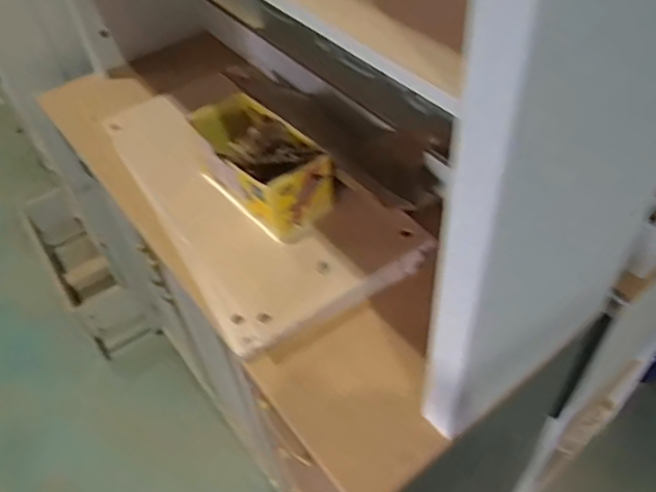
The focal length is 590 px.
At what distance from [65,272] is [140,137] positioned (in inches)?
50.54

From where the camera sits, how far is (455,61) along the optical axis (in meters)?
0.394

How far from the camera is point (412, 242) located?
807 mm

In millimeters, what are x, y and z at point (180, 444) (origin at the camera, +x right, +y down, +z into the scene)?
(-401, 539, 1608)

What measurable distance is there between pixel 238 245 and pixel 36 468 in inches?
49.09

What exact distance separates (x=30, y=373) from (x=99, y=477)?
1.306ft

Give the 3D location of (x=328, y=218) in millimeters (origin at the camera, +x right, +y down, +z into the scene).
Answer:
(1, -38, 817)

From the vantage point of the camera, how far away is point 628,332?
1401 mm

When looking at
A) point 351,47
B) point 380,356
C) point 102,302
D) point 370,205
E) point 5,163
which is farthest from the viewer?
point 5,163

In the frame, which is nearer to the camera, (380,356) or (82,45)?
(380,356)

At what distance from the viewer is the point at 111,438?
1.650 m

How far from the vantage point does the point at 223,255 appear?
2.648 ft

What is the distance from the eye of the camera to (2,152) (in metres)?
2.412

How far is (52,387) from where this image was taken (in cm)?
177.0

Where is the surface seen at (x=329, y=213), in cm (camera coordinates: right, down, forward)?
(0.2, -4.5, 81.7)

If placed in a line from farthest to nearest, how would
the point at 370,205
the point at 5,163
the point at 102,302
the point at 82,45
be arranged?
the point at 5,163 > the point at 102,302 > the point at 82,45 > the point at 370,205

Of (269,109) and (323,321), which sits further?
(269,109)

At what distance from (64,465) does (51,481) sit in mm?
49

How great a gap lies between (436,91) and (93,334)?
167.7 cm

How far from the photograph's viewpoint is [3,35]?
1199mm

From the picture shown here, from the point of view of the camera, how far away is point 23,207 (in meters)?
2.098

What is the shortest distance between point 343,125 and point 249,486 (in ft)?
3.343

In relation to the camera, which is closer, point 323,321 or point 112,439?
point 323,321
